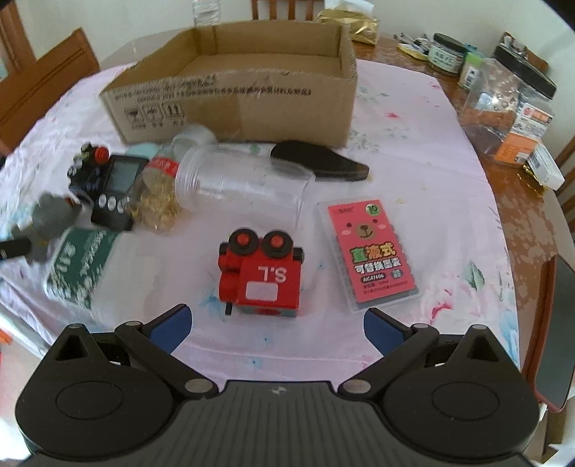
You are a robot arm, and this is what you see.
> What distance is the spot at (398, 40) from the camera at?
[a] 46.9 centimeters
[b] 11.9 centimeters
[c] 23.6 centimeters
a
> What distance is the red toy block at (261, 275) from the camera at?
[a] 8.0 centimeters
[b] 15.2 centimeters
b
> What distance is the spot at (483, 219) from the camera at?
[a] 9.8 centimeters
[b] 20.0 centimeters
b
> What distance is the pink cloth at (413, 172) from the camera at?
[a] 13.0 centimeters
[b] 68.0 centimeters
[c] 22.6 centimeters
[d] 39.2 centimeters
c
